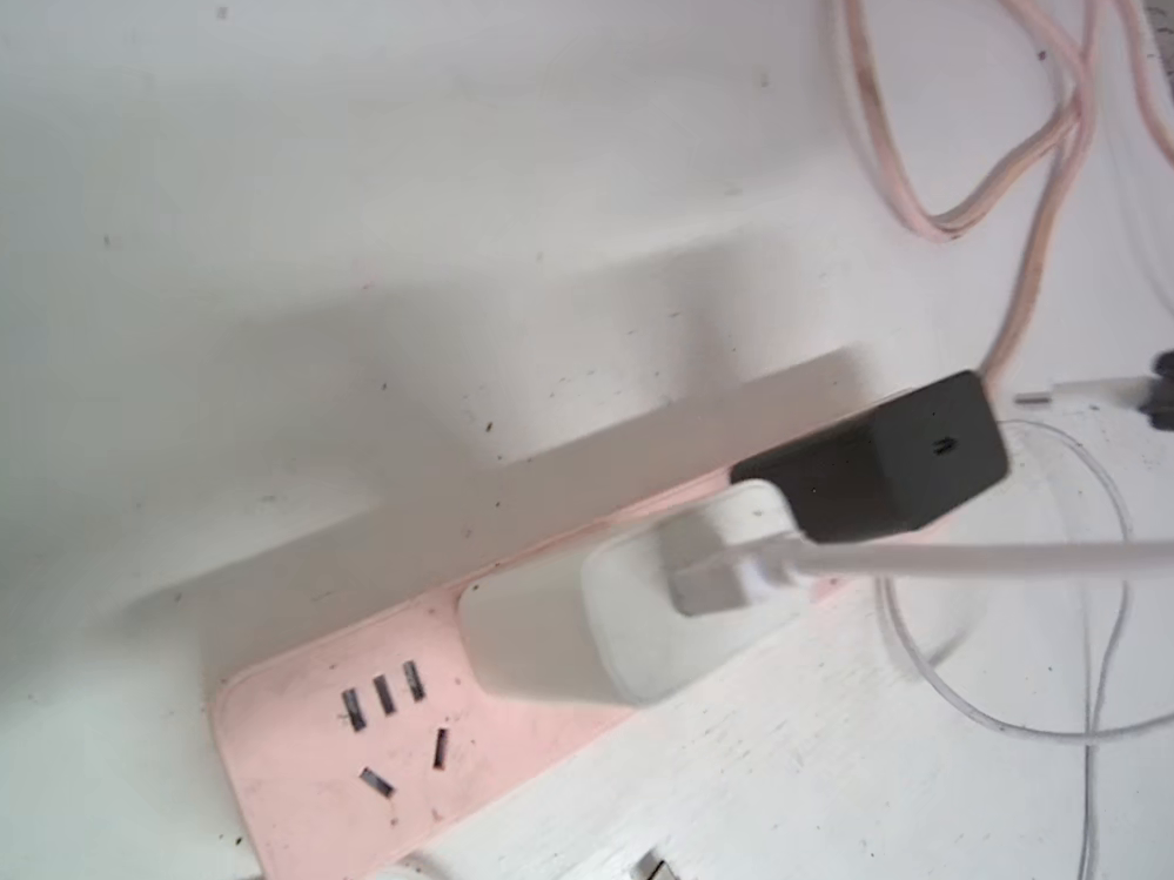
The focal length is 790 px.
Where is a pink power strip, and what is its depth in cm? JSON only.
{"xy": [370, 747], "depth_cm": 15.7}
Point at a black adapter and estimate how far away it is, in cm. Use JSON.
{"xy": [879, 472], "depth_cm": 17.5}
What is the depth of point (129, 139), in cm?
17.3
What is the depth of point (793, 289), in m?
0.28
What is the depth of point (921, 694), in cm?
28.8
